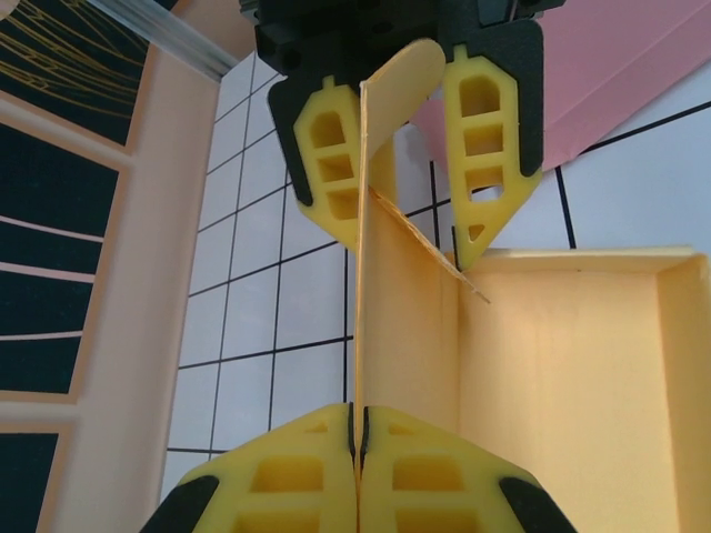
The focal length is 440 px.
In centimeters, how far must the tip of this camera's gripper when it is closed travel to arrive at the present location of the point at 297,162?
8.4

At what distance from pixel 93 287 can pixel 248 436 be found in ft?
0.965

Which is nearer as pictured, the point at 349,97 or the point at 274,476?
the point at 274,476

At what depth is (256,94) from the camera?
0.651 m

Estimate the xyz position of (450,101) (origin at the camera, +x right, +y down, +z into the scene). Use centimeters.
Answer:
(2.7, -4.7, 12.2)

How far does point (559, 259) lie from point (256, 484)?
0.649ft

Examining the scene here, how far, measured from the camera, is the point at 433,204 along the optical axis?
1.220ft

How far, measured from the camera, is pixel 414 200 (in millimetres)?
388

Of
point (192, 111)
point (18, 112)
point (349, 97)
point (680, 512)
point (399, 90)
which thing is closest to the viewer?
point (399, 90)

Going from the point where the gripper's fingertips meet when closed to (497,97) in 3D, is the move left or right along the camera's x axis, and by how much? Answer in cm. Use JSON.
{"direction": "right", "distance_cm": 3.7}

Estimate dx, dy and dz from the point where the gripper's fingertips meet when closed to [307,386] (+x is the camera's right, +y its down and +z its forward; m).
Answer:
(-0.045, 0.076, 0.318)

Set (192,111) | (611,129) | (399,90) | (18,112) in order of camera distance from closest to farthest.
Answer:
(399,90), (611,129), (18,112), (192,111)

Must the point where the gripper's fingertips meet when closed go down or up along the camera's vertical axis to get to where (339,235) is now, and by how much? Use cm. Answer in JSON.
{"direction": "up", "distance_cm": 4.5}

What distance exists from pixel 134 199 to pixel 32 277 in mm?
172

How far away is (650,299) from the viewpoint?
0.221 m

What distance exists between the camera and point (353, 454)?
71 mm

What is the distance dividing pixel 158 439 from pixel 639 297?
22.27 inches

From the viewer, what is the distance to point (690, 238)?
0.243 metres

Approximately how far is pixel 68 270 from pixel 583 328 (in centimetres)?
57.3

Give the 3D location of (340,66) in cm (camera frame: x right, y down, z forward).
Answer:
(-0.4, -5.9, 12.6)

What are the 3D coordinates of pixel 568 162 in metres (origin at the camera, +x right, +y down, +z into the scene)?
(0.149, -0.074, 0.302)

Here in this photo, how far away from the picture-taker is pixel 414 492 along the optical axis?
6.0 centimetres

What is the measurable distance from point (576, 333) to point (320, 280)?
261 millimetres

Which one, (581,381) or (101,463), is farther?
(101,463)

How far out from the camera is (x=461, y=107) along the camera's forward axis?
125 mm

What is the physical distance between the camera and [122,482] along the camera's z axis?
531mm

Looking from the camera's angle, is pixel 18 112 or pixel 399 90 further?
pixel 18 112
